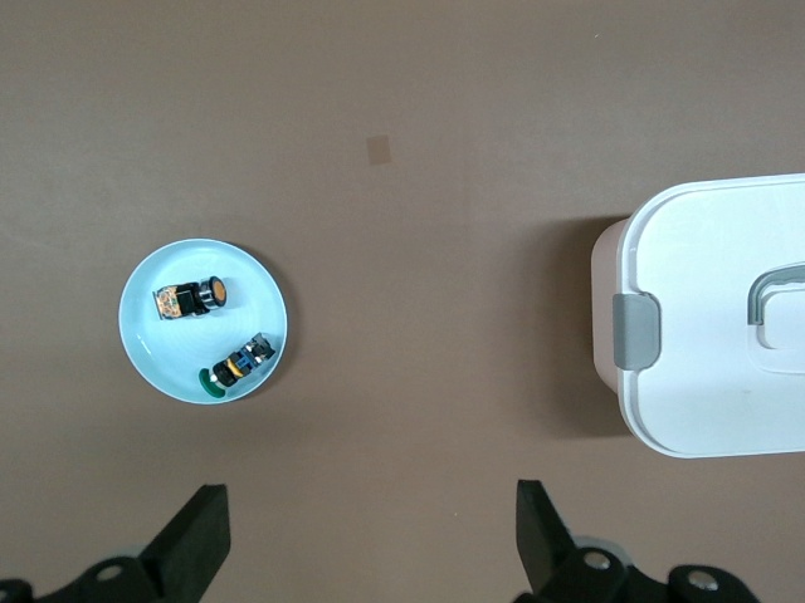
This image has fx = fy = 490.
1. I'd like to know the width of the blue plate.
7.4 inches
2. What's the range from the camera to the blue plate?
22.0 inches
